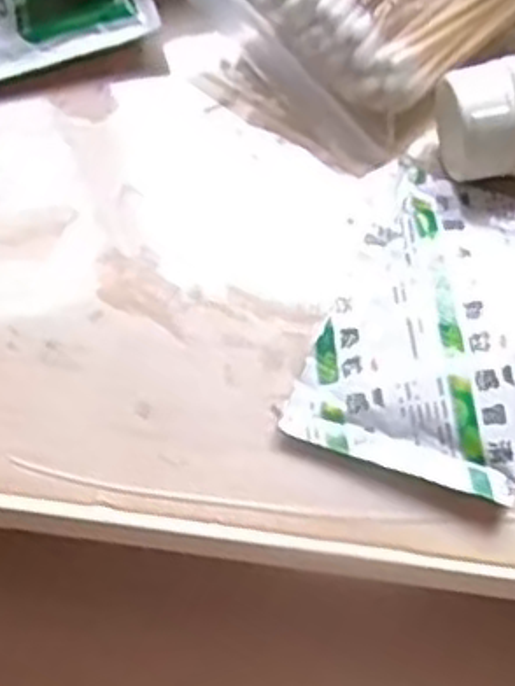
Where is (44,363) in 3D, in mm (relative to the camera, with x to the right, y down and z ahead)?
(-64, 7, 310)

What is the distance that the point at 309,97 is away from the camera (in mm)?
336

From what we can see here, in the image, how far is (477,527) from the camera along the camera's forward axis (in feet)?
0.91

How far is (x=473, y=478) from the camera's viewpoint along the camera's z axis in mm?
275

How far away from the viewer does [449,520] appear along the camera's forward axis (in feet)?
0.91

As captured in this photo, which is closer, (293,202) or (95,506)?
(95,506)

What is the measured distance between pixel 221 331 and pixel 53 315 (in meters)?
0.05

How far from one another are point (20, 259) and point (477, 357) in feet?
0.47

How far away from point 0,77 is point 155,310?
0.10 metres

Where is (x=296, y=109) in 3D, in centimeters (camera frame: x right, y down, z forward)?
(1.3, -7.2, 33.8)

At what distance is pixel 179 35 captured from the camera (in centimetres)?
35.5

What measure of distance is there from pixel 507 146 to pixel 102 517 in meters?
0.16

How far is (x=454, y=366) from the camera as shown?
28.7cm

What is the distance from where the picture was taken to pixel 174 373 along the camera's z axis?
307 mm

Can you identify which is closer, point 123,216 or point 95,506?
point 95,506

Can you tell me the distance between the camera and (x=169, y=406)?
0.990 feet

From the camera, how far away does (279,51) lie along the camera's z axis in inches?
13.34

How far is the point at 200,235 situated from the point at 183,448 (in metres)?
0.07

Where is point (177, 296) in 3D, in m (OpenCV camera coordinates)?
(-0.024, -0.013, 0.318)
